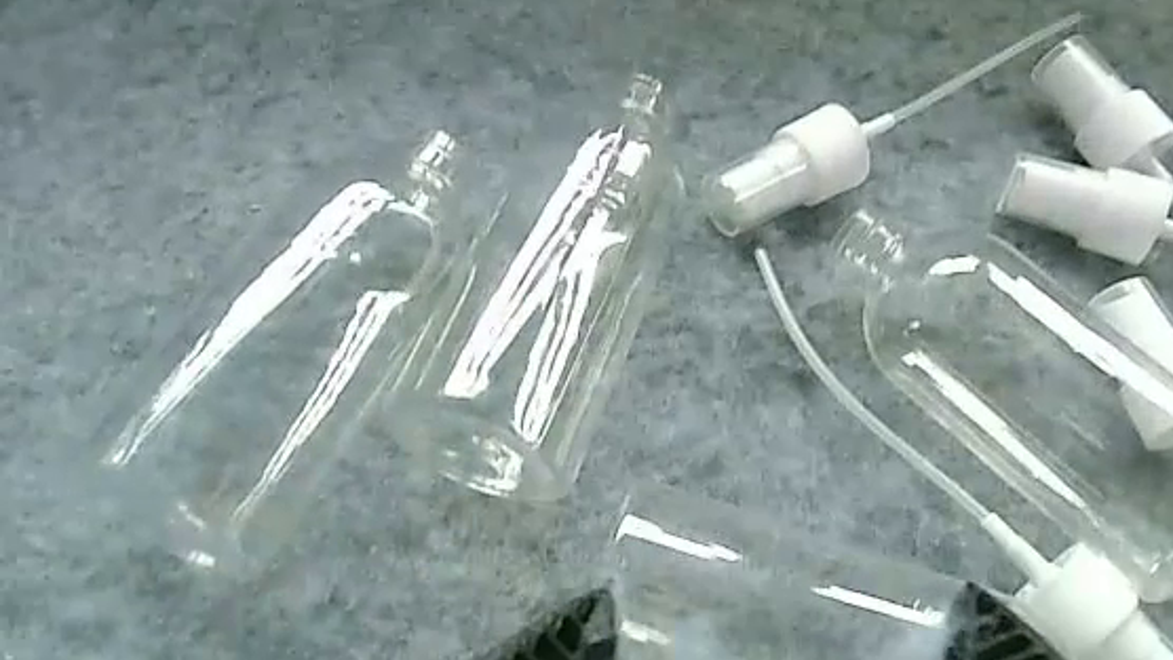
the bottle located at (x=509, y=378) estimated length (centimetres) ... 9.2
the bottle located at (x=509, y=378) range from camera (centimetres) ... 20.2
